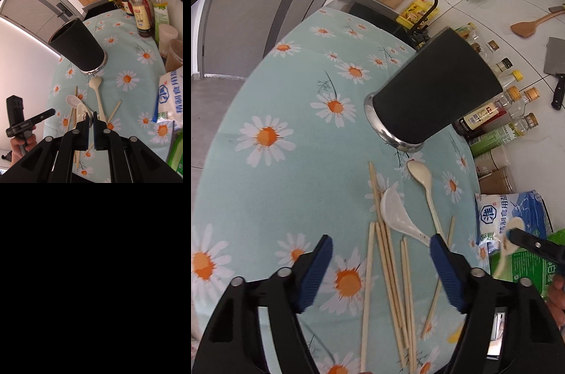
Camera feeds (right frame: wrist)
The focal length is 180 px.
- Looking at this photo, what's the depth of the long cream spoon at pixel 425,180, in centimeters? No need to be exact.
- Estimated at 24 centimeters.
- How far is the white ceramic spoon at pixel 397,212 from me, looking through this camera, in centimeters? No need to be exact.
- Around 18 centimeters.
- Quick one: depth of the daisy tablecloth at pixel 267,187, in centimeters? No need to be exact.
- Roughly 13 centimeters from the viewpoint.
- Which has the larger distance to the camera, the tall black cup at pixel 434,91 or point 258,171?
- It would be the tall black cup at pixel 434,91.
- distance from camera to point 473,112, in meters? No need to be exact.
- It's roughly 0.35 meters from the lens.
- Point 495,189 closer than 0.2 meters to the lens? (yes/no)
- no
